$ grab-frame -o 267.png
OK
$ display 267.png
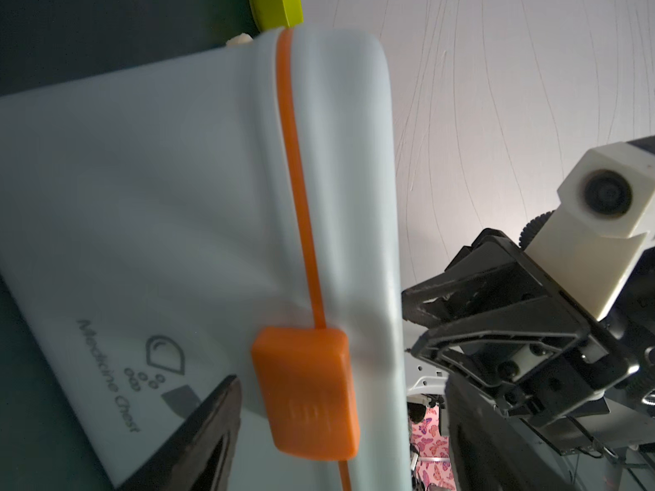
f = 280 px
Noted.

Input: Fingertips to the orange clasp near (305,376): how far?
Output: 1.4 centimeters
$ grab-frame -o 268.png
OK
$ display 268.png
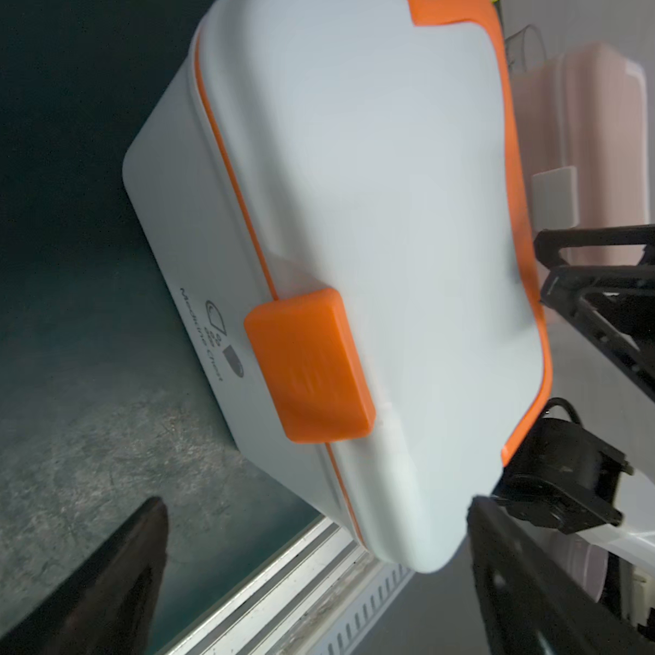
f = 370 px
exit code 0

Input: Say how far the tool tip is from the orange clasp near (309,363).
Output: 4.6 centimeters
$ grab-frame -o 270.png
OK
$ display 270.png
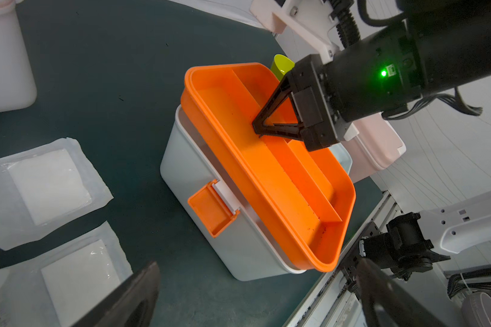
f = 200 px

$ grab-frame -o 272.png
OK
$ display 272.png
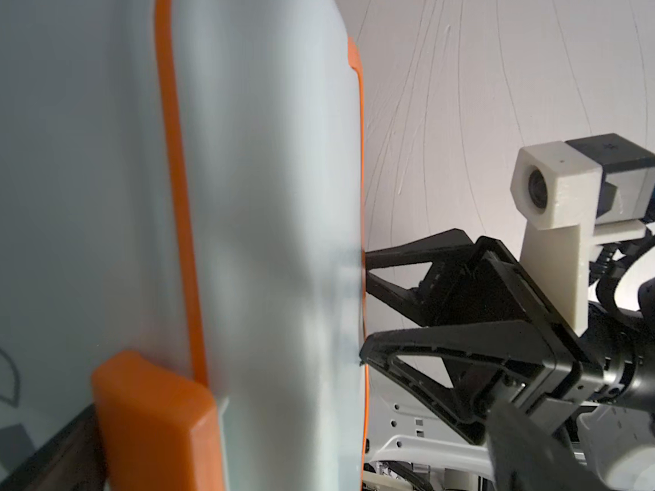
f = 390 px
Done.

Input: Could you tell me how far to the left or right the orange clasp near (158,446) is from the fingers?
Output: left by 2.9 centimeters
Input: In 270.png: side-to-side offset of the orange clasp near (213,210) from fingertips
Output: left by 4.4 centimeters
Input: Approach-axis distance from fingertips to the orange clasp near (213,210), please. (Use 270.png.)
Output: 9.6 centimeters
